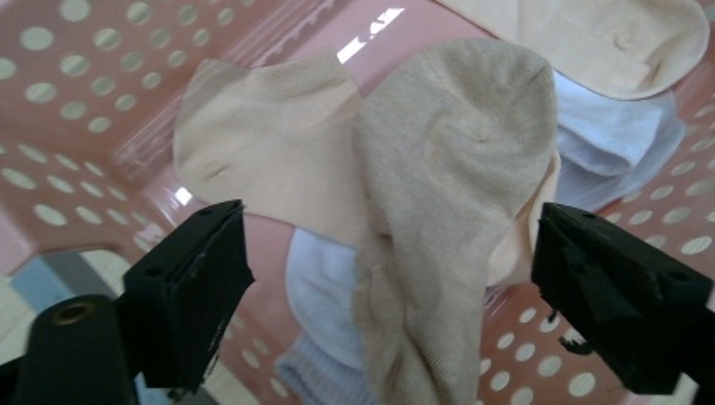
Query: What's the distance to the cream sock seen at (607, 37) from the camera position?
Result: 0.196 meters
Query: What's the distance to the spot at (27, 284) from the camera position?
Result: 0.095 meters
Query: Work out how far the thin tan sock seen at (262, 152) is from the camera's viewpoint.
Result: 0.181 meters
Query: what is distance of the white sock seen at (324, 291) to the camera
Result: 0.170 meters
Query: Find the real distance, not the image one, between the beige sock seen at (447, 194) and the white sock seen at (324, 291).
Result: 0.071 meters
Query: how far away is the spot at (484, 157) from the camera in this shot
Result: 0.152 meters
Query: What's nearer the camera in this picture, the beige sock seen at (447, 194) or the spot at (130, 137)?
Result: the beige sock seen at (447, 194)
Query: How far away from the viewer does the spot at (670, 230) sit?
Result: 0.136 meters
